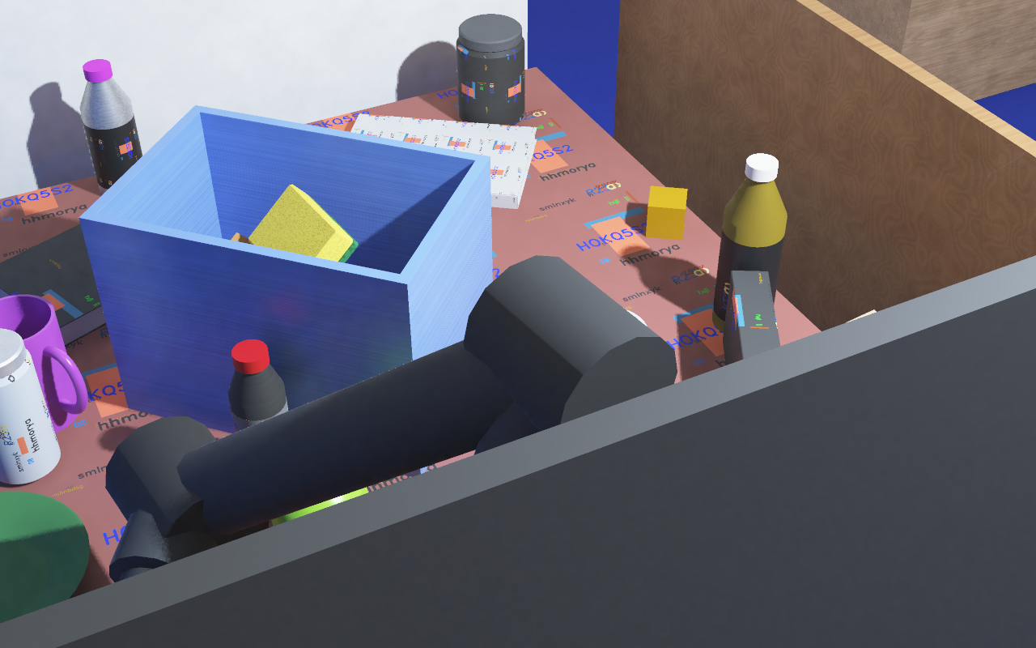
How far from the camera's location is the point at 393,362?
110.2 centimetres

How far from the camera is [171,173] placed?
1.226m

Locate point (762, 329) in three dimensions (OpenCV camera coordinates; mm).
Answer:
(224, 5, 1204)

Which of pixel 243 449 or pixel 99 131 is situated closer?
pixel 243 449

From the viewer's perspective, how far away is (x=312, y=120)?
5.657 feet

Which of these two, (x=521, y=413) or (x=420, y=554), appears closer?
(x=420, y=554)

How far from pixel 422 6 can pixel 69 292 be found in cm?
61.6

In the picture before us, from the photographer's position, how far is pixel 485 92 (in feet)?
5.278

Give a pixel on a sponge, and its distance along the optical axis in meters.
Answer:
(303, 228), 1.150 meters

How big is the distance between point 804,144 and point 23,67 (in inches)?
35.42

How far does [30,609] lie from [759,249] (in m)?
0.723

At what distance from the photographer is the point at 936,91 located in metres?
1.284

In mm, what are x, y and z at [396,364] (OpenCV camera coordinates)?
(-101, 34, 1101)

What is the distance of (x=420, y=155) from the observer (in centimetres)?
120.1

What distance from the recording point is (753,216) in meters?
1.246

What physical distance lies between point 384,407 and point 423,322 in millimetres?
289

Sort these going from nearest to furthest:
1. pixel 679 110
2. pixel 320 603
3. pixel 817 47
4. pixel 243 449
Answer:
pixel 320 603 → pixel 243 449 → pixel 817 47 → pixel 679 110

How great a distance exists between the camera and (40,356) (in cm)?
117.6

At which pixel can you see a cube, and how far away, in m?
(666, 212), 1.446 m
